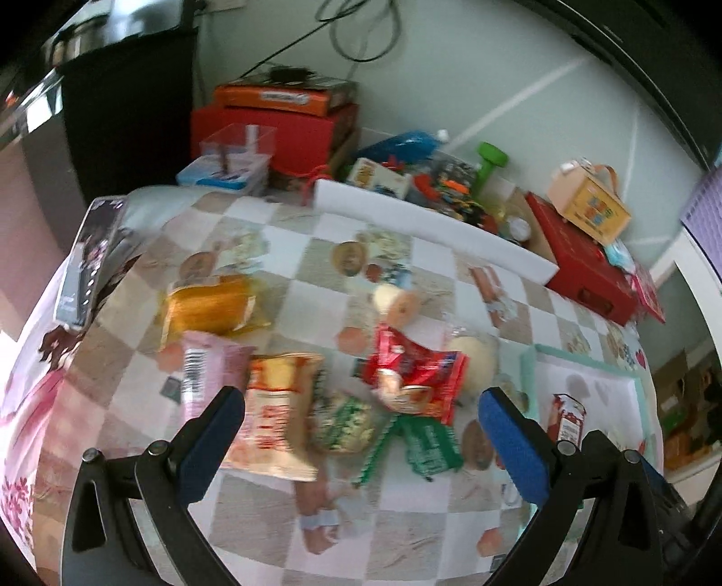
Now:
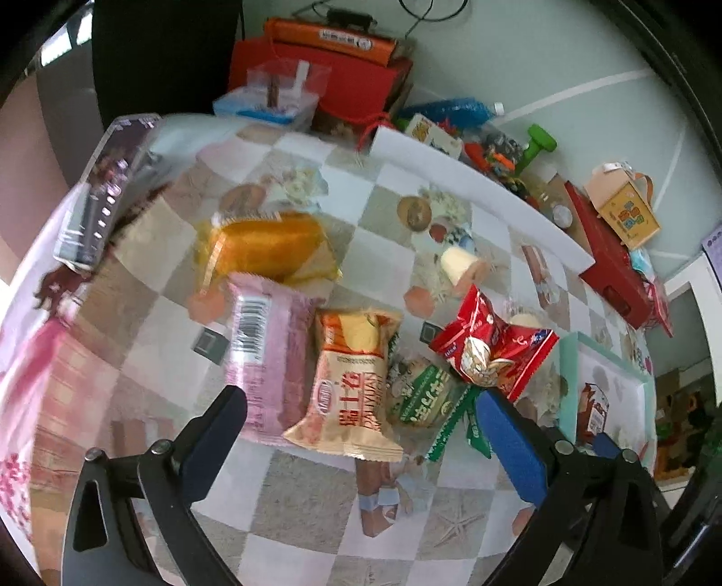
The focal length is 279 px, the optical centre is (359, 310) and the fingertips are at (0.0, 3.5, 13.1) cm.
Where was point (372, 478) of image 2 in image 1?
[311, 499]
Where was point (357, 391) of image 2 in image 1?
[271, 420]
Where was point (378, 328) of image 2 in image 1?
[298, 368]
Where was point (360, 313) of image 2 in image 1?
[282, 356]
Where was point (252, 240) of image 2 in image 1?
[193, 304]
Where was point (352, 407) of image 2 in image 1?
[267, 433]
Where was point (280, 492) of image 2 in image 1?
[230, 510]
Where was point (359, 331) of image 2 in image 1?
[278, 371]
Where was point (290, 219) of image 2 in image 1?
[225, 282]
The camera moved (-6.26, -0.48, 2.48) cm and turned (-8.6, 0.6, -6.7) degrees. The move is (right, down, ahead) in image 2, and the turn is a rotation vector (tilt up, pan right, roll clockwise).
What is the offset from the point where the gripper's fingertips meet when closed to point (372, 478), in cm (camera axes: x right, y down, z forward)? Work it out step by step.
Match in image 1: (311, 499)
Lens distortion: too large to triangulate
Depth by eye ≈ 16.7 cm
Right of the camera ≈ 0.9 cm
Down from the camera ≈ 11.6 cm
From the fingertips = (right, down, depth) − fingertips = (0.9, 11.6, 16.7) − (0.0, 3.5, 13.1) = (0.9, 8.1, 3.6) cm
Between the fingers? no
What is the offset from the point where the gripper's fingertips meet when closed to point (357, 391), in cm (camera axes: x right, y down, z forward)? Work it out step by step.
Match in image 1: (271, 420)
Lens distortion: too large to triangulate
Depth by eye ≈ 14.5 cm
Right of the camera = (x − centre x) × depth ÷ focal length = (357 − 359) × 14.5 ÷ 279 = -0.1 cm
Down from the camera = (y − centre y) × depth ÷ focal length = (391 − 310) × 14.5 ÷ 279 = 4.2 cm
From the fingertips = (right, down, depth) − fingertips = (-0.1, 4.2, 14.5) − (0.0, 3.5, 13.1) = (-0.1, 0.7, 1.4) cm
Between the fingers? maybe
